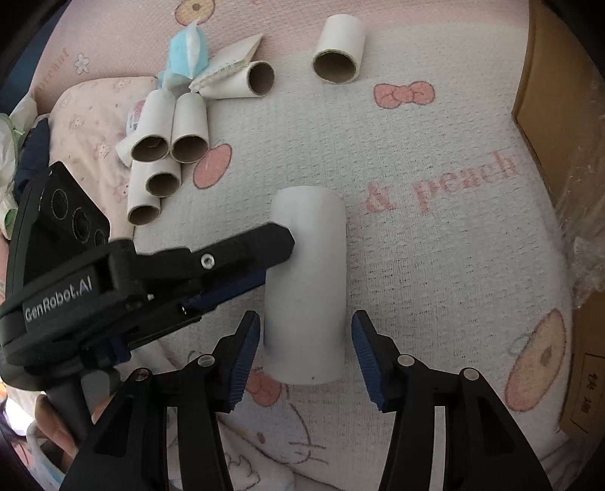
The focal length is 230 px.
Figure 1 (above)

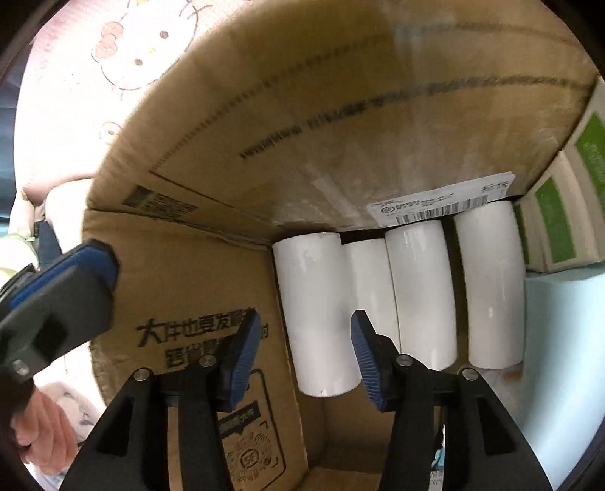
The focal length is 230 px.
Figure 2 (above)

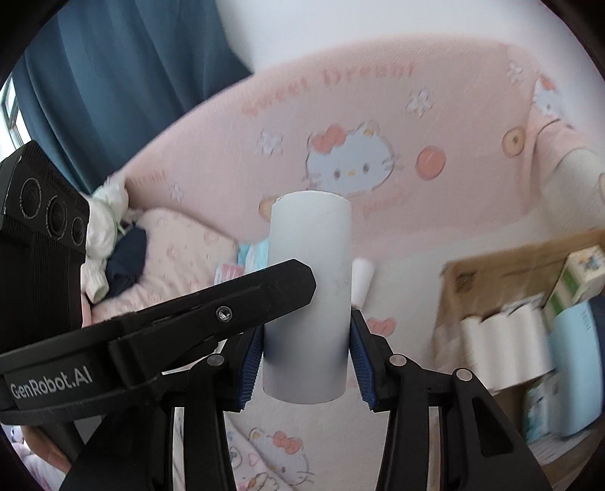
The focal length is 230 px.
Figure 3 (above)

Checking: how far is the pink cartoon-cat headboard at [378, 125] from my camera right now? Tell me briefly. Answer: About 371 mm.
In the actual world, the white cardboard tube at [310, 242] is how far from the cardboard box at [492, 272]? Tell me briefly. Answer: 221 mm
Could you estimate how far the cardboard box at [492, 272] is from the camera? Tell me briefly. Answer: 190 mm or so.
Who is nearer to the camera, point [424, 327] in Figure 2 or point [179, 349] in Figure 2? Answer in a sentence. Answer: Point [179, 349] in Figure 2 is closer.
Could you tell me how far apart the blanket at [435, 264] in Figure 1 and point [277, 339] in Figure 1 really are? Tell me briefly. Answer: Best guess: 96 mm.
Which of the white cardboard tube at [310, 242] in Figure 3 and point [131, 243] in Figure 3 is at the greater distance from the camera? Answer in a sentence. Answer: Point [131, 243] in Figure 3 sits farther back.
